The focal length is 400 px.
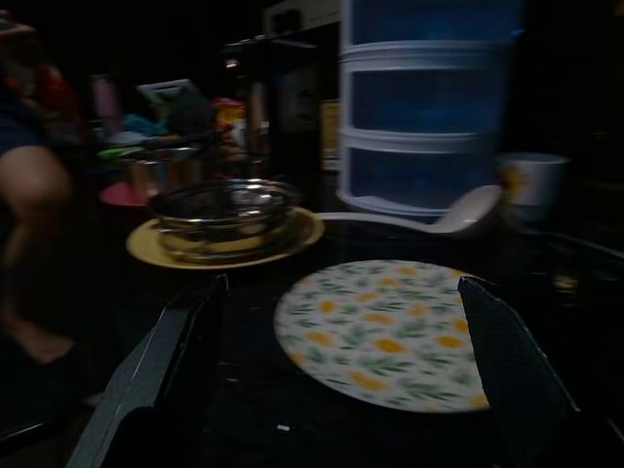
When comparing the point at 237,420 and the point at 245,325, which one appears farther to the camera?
the point at 245,325

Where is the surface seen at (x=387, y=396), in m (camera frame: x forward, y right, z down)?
(0.220, 0.044, 0.097)

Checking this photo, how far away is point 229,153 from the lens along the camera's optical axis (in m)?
0.795

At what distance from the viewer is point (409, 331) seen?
0.284 m

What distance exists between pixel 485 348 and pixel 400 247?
34.7 centimetres

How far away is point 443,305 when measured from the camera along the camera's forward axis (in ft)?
1.034

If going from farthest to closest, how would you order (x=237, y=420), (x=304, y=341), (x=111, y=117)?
(x=111, y=117), (x=304, y=341), (x=237, y=420)

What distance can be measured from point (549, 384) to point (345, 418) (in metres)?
0.165

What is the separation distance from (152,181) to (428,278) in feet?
1.218

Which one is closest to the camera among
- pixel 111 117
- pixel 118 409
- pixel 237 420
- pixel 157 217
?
pixel 118 409

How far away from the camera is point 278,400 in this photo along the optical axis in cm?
22.5

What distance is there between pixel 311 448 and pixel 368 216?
337 millimetres

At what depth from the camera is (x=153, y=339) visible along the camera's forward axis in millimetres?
75

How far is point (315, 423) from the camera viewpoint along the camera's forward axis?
209mm

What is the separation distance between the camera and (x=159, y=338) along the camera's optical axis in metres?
0.075

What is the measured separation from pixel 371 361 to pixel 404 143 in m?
0.318

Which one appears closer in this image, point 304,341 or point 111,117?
point 304,341

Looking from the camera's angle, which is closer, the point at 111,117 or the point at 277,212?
the point at 277,212

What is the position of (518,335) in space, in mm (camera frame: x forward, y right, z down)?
(79, 42, 23)

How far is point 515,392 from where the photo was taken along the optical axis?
0.078m

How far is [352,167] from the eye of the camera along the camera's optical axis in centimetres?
56.8

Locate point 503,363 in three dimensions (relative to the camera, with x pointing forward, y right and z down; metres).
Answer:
(0.084, 0.042, 0.030)

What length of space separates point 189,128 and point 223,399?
2.332ft
